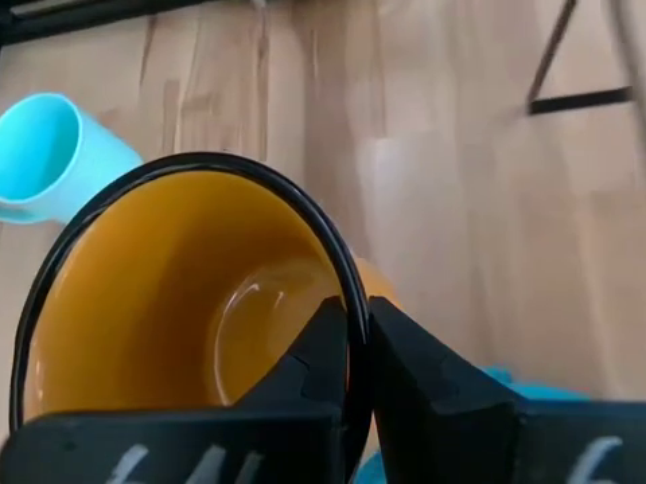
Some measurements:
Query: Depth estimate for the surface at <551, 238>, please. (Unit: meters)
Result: 0.297 meters
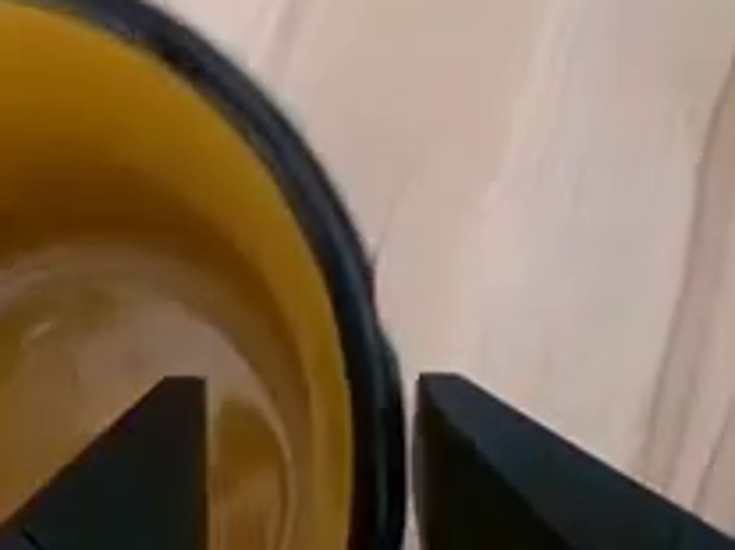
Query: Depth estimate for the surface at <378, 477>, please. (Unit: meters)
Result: 0.106 meters
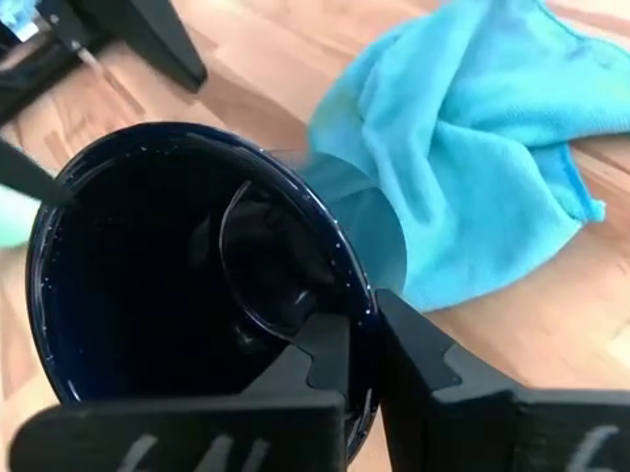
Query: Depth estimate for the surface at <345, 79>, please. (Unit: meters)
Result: 0.312 meters
